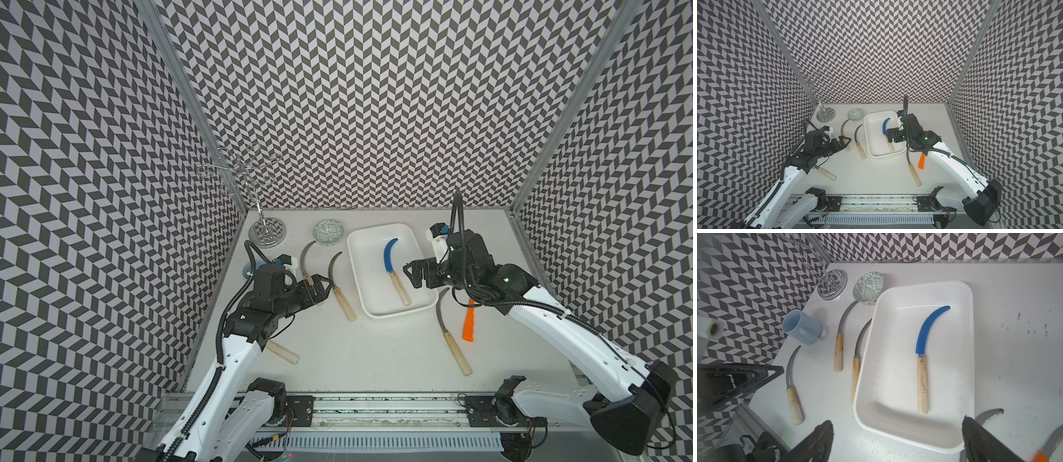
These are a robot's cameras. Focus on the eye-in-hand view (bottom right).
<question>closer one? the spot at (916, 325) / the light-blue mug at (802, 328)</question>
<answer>Pretty sure it's the spot at (916, 325).</answer>
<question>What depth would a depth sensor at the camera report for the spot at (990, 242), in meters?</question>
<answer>Somewhere near 0.36 m.</answer>
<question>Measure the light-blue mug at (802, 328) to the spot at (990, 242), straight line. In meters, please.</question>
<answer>Around 0.64 m, point to point.</answer>
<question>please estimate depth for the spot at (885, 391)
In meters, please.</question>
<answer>0.35 m or so.</answer>
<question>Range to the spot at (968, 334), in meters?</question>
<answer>Close to 0.27 m.</answer>
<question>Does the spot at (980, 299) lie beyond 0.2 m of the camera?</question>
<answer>yes</answer>
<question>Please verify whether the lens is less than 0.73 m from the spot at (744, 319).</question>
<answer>yes</answer>
